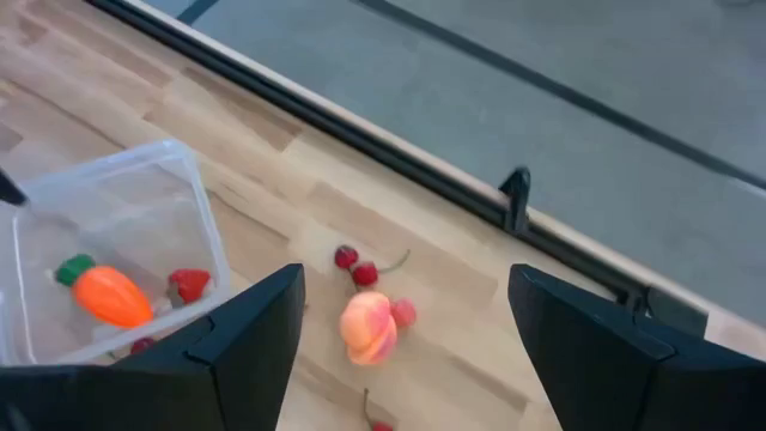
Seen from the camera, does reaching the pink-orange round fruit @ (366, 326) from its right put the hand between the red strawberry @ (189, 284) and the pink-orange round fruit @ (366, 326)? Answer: No
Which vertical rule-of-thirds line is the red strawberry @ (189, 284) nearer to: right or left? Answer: Left
